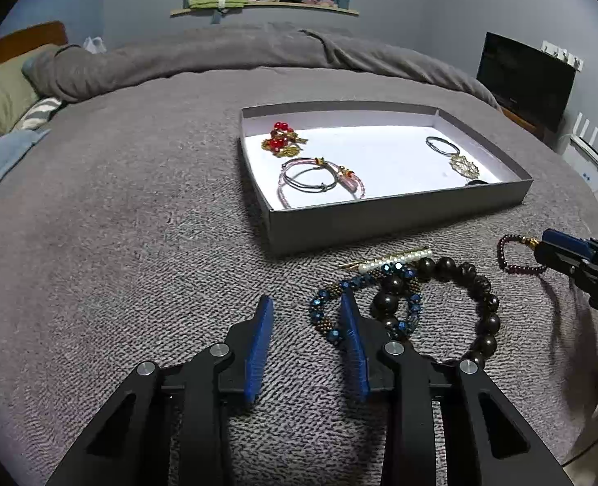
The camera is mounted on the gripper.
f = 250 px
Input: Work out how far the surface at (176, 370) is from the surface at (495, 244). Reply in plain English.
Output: The vector from the surface at (176, 370) to the surface at (495, 244) has a length of 223 millimetres.
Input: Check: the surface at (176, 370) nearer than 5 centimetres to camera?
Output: No.
